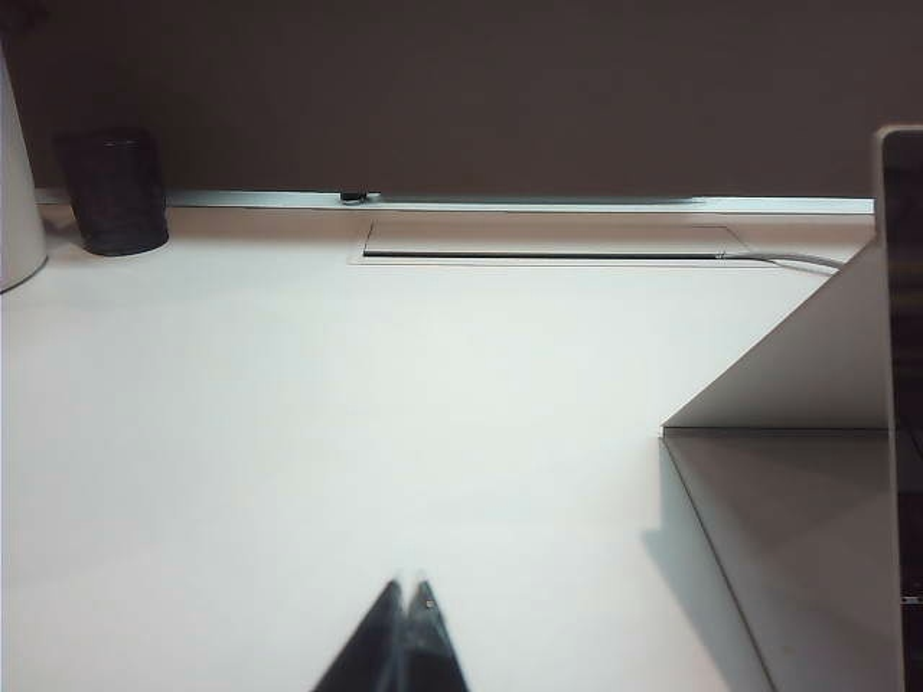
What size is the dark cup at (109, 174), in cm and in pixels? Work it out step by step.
Real span ≈ 10.0 cm
Edges: (102, 130), (124, 254)
Span in pixels = √((124 - 102)² + (254 - 130)²) = 126 px
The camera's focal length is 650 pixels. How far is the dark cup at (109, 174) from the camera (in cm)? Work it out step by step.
Depth = focal length × real span / span in pixels = 650 × 10.0 / 126 = 51.6 cm
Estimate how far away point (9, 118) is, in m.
0.461
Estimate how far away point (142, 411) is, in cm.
36.5
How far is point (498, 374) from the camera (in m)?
0.412
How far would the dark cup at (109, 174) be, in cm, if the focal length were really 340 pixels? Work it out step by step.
Depth = focal length × real span / span in pixels = 340 × 10.0 / 126 = 27.0 cm
